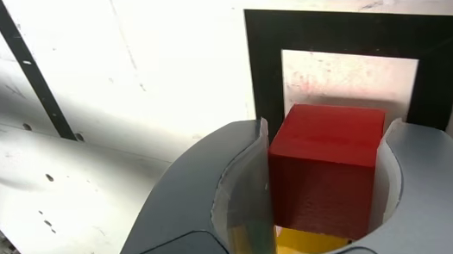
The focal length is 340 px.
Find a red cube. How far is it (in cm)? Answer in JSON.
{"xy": [324, 147], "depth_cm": 12.1}
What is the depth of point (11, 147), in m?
0.335
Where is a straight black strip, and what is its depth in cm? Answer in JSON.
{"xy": [49, 102], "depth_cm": 26.2}
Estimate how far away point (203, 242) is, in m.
0.074
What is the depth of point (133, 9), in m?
0.180
